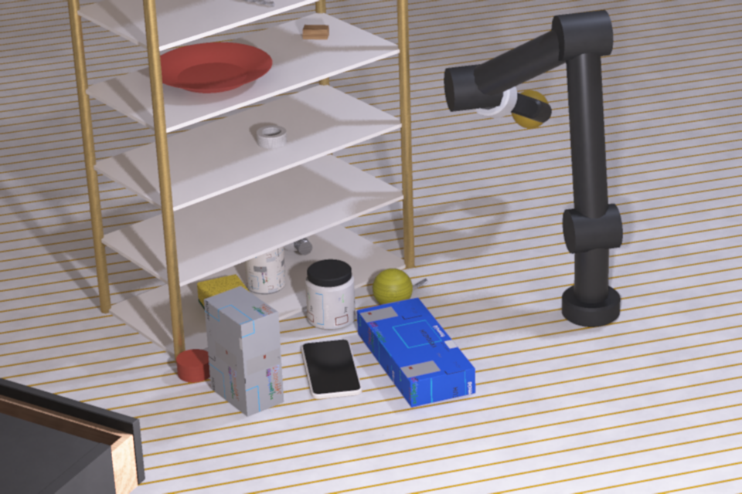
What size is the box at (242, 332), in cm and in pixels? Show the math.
True size ≈ 19.7 cm
Edges: (239, 286), (249, 415)
Size in pixels = sqrt((249 - 239)^2 + (415 - 286)^2) = 129 px
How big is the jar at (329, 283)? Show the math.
True size ≈ 11.4 cm
Edges: (328, 259), (331, 329)
Size in pixels = sqrt((331 - 328)^2 + (329 - 259)^2) = 70 px
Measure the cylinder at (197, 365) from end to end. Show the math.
True size ≈ 4.9 cm
Edges: (177, 367), (209, 364)
Size in pixels = sqrt((209 - 177)^2 + (367 - 364)^2) = 32 px
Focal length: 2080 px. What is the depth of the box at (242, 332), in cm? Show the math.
Distance from the camera = focal length * true size / size in pixels = 2080 * 19.7 / 129 = 317.6 cm
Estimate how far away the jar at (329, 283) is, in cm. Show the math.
Distance from the camera = focal length * true size / size in pixels = 2080 * 11.4 / 70 = 338.7 cm
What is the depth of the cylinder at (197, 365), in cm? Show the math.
Distance from the camera = focal length * true size / size in pixels = 2080 * 4.9 / 32 = 318.5 cm
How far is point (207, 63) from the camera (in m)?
3.316
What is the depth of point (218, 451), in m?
3.058
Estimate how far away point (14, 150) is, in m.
4.013
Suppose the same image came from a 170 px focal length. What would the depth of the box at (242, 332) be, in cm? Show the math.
Distance from the camera = focal length * true size / size in pixels = 170 * 19.7 / 129 = 26.0 cm
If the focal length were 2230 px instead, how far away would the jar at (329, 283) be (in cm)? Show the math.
Distance from the camera = focal length * true size / size in pixels = 2230 * 11.4 / 70 = 363.2 cm
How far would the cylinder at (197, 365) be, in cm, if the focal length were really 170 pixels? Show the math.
Distance from the camera = focal length * true size / size in pixels = 170 * 4.9 / 32 = 26.0 cm
